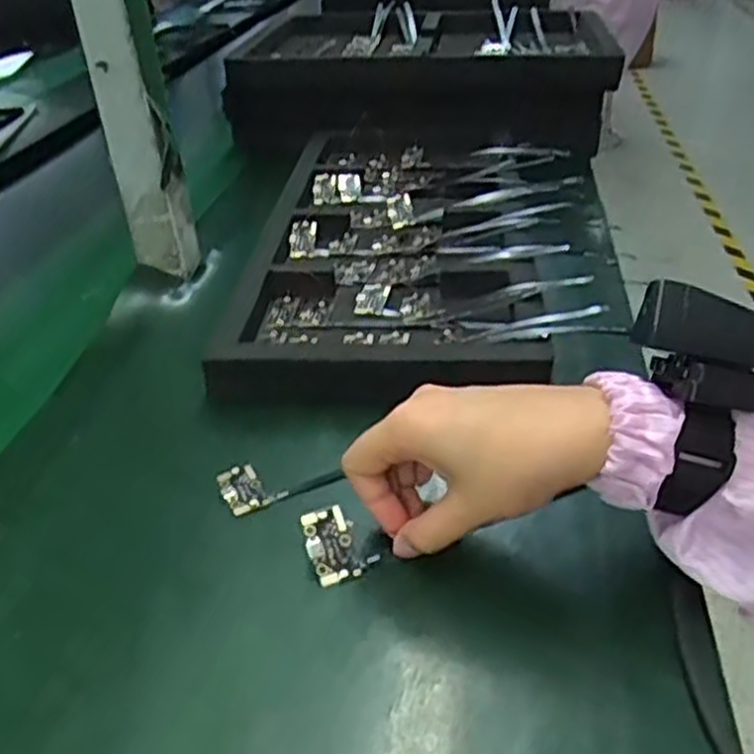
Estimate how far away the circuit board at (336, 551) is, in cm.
38.1
